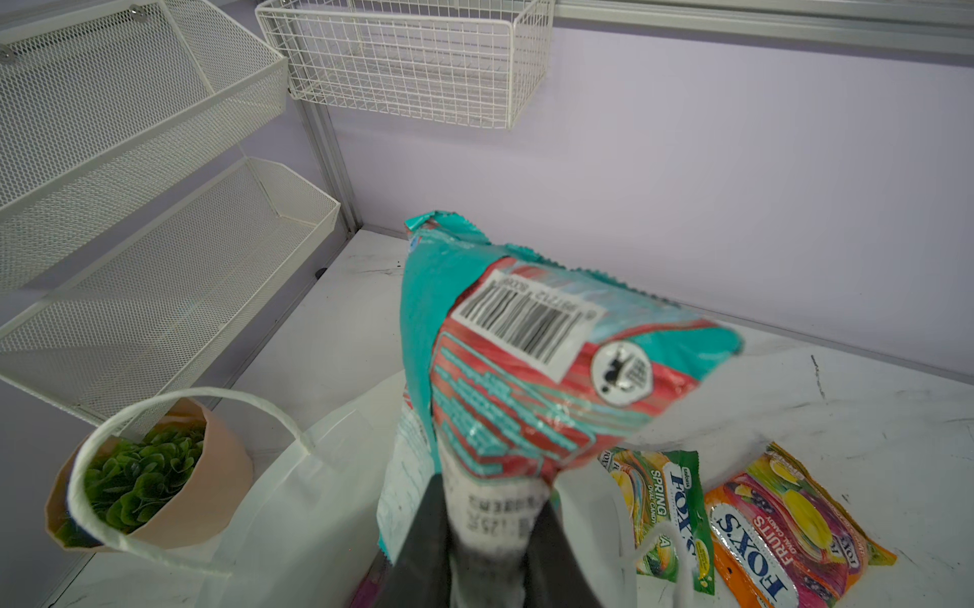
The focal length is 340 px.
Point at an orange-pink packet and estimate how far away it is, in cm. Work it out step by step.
Position in the image: (779, 536)
Edges: (727, 584), (835, 501)
Apparent size = √((835 - 727)² + (584 - 501)²) = 136 px
Physical size ≈ 15.6 cm
Depth = focal length · physical size / apparent size = 340 · 15.6 / 136 = 39.0 cm
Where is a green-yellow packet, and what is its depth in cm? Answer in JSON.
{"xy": [669, 510], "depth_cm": 38.4}
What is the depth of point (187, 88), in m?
0.385
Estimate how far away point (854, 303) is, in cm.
50.9
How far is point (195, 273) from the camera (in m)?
0.443
